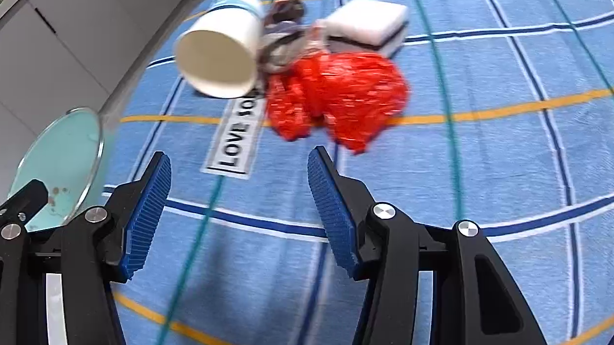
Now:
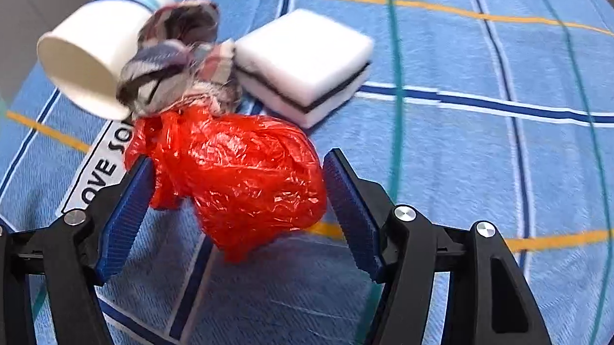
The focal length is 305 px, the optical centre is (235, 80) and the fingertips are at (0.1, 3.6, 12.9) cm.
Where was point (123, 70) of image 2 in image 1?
[260, 41]
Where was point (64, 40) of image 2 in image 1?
[208, 30]
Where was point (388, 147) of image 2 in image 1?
[433, 68]
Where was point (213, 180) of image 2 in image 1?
[341, 85]
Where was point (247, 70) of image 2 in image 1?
[334, 36]
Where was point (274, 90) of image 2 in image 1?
[354, 42]
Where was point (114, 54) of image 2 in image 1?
[245, 37]
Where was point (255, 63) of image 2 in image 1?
[340, 29]
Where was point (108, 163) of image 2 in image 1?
[241, 124]
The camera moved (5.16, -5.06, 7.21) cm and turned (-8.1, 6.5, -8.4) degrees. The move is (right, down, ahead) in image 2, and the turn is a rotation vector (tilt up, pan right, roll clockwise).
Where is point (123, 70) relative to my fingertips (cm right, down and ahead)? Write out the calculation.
Same point in image 1: (260, 41)
Lens distortion: small
Without the rotation = (260, 41) rotated by (8.1, -6.5, 8.4) degrees = (234, -2)
Disparity in x = 234 − 123 = 111 px
Pixels from centre = 234 − 235 = -1 px
Depth = (focal length × move right − pixels from centre × move ahead) ÷ disparity = (305 × 5.16 − (-1) × 7.21) ÷ 111 = (1573.8 − (-7.21)) ÷ 111 = 1581.01 ÷ 111 = 14.2 cm
Right of the camera ≈ -5.4 cm
Down from the camera ≈ -0.5 cm
From the fingertips = (right, down, depth) − fingertips = (-5.4, -0.5, 14.2) − (0.1, 3.6, 12.9) = (-5.5, -4.1, 1.3) cm
Would closing now pinch that exact spot? no
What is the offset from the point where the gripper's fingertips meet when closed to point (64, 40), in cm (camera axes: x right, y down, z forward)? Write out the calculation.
Same point in image 1: (208, 30)
Lens distortion: too large to triangulate
Estimated depth ≈ 14.1 cm
Right of the camera ≈ -8.9 cm
Down from the camera ≈ -2.1 cm
From the fingertips = (right, down, depth) − fingertips = (-8.9, -2.1, 14.1) − (0.1, 3.6, 12.9) = (-9.0, -5.7, 1.2) cm
Would closing now pinch that exact spot? no
